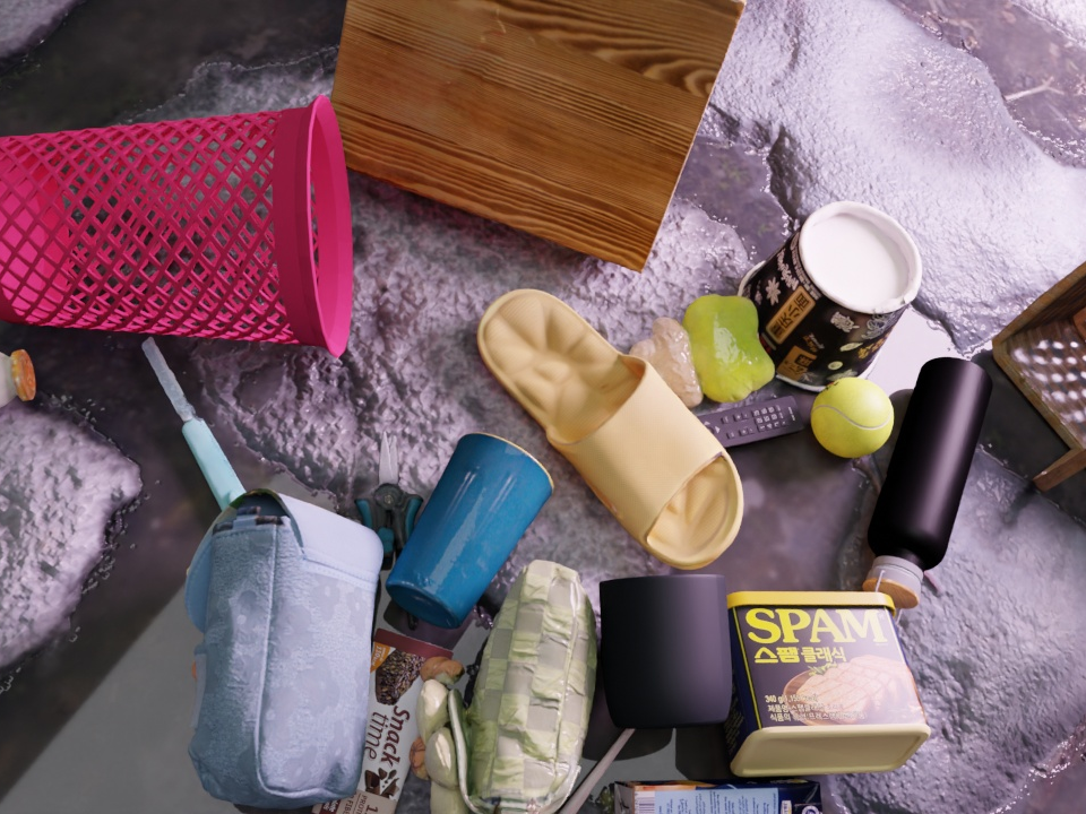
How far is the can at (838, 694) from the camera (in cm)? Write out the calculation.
Edges: (724, 727), (929, 727)
Physical size across the line of sight ≈ 14.3 cm
Apparent size = 929 - 724 = 205 px
Focal length ≈ 1040 px
Depth = focal length * physical size / apparent size = 1040 * 14.3 / 205 = 72.5 cm
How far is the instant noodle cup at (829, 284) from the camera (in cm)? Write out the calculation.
Edges: (776, 377), (917, 246)
Physical size across the line of sight ≈ 16.0 cm
Apparent size = sqrt((917 - 776)^2 + (377 - 246)^2) = 192 px
Depth = focal length * physical size / apparent size = 1040 * 16.0 / 192 = 86.7 cm
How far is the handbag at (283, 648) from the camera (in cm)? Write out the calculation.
Edges: (287, 494), (259, 807)
Physical size across the line of sight ≈ 19.9 cm
Apparent size = sqrt((287 - 259)^2 + (807 - 494)^2) = 314 px
Depth = focal length * physical size / apparent size = 1040 * 19.9 / 314 = 65.9 cm
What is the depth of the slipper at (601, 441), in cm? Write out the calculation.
Edges: (502, 295), (728, 548)
Physical size across the line of sight ≈ 25.6 cm
Apparent size = sqrt((728 - 502)^2 + (548 - 295)^2) = 339 px
Depth = focal length * physical size / apparent size = 1040 * 25.6 / 339 = 78.5 cm
